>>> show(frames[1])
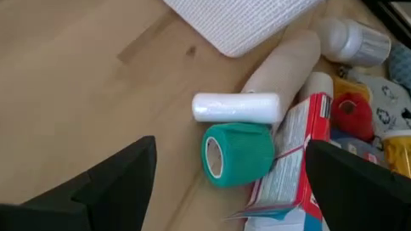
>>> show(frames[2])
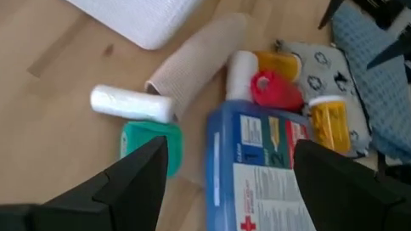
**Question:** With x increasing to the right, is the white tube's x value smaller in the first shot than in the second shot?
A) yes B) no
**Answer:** B)

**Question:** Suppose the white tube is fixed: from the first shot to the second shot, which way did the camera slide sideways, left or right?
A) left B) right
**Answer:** B)

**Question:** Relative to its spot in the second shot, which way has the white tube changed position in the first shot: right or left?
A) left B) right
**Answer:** B)

